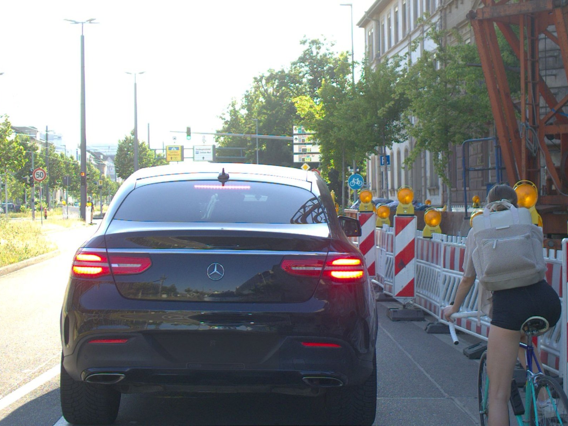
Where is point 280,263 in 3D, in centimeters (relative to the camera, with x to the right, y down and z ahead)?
(-2, 29, 705)

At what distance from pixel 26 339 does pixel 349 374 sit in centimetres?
631

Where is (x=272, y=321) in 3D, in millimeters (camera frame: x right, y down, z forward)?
(-67, 621, 6999)

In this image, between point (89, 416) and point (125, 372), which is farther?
point (89, 416)

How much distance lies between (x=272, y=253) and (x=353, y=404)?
130cm

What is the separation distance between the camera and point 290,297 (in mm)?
6970

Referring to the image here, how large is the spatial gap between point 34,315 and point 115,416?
7849mm

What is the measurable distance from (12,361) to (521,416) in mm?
5896

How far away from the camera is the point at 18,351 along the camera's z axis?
38.2ft

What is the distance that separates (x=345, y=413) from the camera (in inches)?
302

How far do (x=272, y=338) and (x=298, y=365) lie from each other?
0.71 ft

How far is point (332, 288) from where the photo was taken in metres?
6.99

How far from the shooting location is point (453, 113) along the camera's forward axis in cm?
3067

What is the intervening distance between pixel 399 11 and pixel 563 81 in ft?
162

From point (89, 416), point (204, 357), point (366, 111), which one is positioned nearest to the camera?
point (204, 357)

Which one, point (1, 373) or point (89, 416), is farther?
point (1, 373)

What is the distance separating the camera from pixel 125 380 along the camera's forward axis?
704 cm

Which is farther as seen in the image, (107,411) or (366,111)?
(366,111)

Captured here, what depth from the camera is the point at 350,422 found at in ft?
23.3

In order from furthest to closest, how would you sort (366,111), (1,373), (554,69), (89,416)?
(366,111) → (554,69) → (1,373) → (89,416)

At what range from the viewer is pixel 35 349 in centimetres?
1182

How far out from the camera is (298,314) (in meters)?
7.00

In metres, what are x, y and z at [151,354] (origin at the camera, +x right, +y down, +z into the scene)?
(-0.76, 0.81, 6.97)
